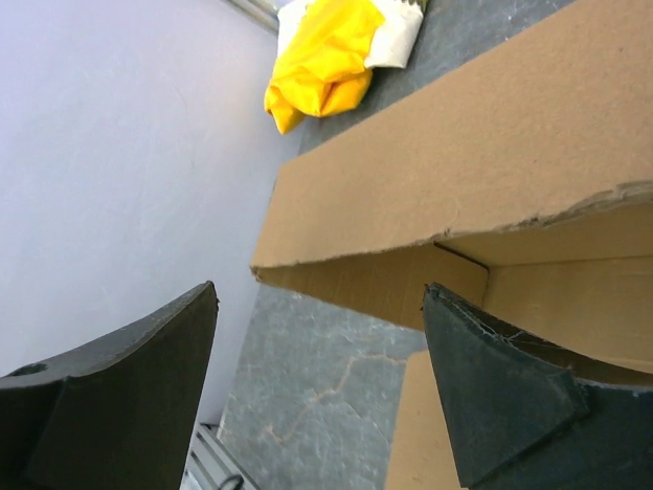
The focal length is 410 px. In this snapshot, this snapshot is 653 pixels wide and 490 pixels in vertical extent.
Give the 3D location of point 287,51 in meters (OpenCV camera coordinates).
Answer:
(-0.059, -0.290, 0.612)

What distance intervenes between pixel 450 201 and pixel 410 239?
0.052ft

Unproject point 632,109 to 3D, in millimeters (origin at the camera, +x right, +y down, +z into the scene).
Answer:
(58, -26, 78)

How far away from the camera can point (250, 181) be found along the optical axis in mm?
731

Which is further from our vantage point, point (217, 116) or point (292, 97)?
point (217, 116)

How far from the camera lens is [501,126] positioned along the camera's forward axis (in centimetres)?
10.3

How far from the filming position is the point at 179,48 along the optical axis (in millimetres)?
670

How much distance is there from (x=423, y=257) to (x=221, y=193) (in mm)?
505

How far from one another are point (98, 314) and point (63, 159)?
227 mm

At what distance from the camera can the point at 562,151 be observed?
0.287ft

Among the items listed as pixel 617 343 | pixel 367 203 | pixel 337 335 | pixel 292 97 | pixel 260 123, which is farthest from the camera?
pixel 260 123

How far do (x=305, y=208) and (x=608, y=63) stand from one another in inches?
4.68

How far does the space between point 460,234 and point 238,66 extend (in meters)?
0.72

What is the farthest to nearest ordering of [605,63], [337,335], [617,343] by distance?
[337,335] > [617,343] > [605,63]

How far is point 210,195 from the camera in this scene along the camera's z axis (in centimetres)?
68.9

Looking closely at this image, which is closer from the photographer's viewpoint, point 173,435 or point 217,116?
point 173,435

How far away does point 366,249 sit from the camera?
0.13 meters

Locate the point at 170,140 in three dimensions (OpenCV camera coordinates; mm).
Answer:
(-252, -168, 655)

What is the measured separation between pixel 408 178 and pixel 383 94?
43.2 cm

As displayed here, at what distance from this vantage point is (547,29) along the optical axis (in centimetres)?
10.1

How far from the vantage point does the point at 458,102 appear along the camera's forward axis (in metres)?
0.12

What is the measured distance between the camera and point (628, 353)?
0.707 ft

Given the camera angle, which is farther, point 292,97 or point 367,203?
point 292,97
